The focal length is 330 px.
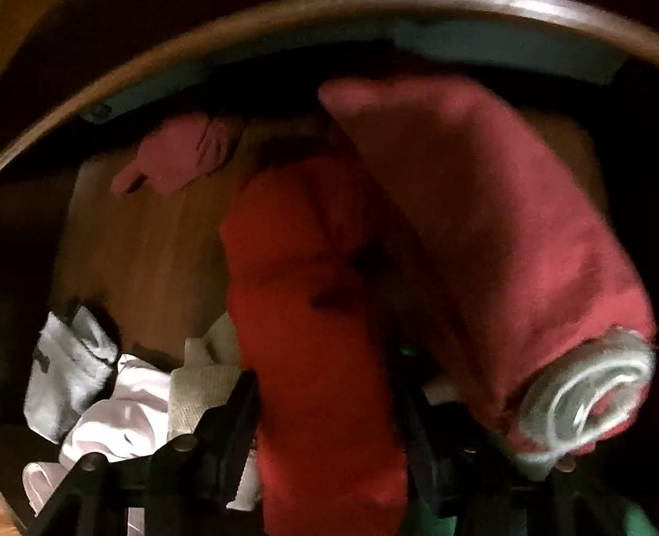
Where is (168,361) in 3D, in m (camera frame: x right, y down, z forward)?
(-0.093, 0.053, 0.169)

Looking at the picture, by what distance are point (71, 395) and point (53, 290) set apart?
0.107 m

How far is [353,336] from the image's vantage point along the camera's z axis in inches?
4.09

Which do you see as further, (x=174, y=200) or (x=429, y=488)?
(x=174, y=200)

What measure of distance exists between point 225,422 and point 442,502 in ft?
0.199

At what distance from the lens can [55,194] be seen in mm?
209

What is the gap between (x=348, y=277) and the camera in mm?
113

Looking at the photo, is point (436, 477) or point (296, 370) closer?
point (436, 477)

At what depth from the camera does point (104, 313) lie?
0.190 metres

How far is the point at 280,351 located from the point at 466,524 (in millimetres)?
77

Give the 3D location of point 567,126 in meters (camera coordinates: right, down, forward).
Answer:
(0.126, -0.078, 0.130)

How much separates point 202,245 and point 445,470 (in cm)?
16.5

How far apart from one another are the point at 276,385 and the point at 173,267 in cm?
11.7

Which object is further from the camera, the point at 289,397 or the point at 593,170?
the point at 593,170

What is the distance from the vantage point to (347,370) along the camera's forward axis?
0.325ft

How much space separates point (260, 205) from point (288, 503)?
0.339 ft

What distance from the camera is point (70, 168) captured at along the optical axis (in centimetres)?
22.0

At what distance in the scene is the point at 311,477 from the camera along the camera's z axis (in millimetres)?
84

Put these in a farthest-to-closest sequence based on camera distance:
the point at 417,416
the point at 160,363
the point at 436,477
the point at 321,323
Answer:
the point at 160,363 → the point at 321,323 → the point at 417,416 → the point at 436,477

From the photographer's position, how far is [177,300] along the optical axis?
6.93 inches

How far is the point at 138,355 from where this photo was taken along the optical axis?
0.574 feet

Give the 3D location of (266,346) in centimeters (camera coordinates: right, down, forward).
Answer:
(-2.1, 2.6, 10.8)

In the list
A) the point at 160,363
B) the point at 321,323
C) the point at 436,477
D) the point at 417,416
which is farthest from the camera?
the point at 160,363
